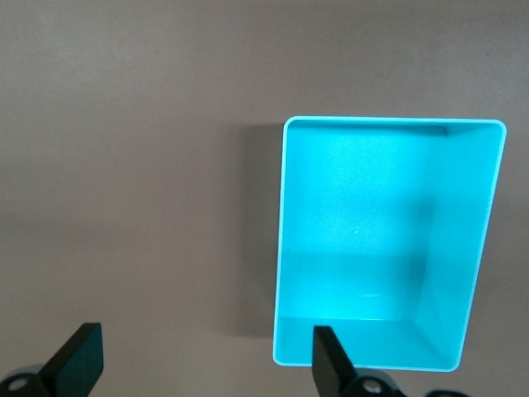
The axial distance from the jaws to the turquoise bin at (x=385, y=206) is 346mm.
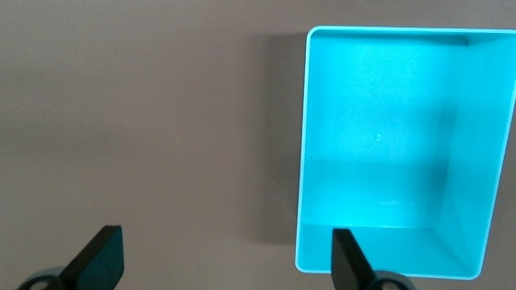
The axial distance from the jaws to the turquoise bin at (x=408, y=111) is 347mm.
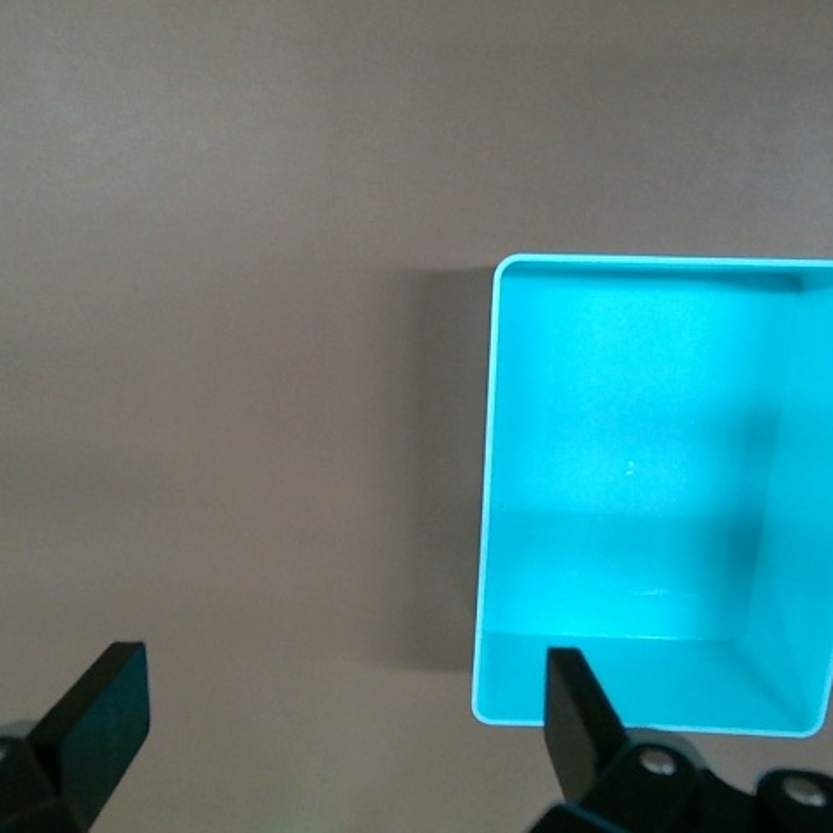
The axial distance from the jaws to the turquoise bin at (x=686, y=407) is 346mm.
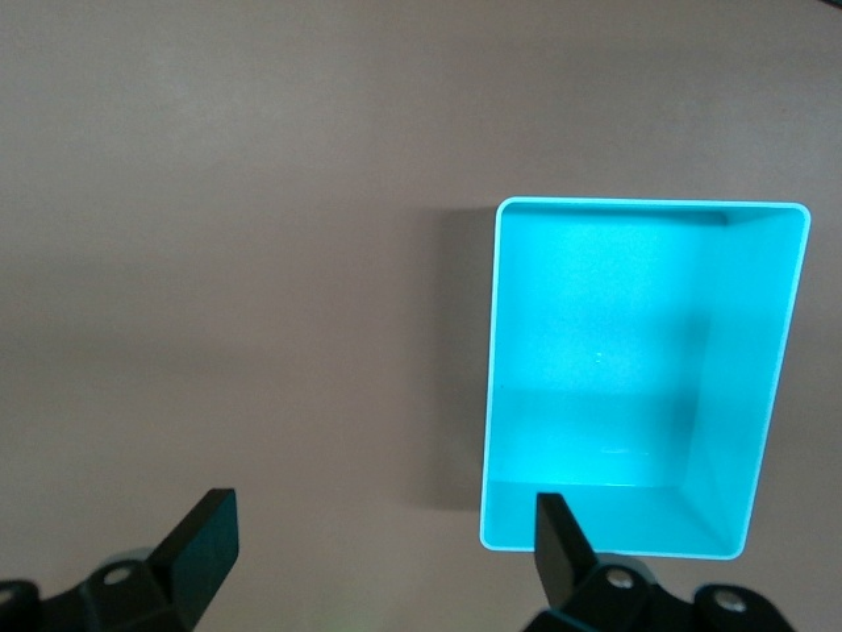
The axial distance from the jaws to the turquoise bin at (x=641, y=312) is 346mm.
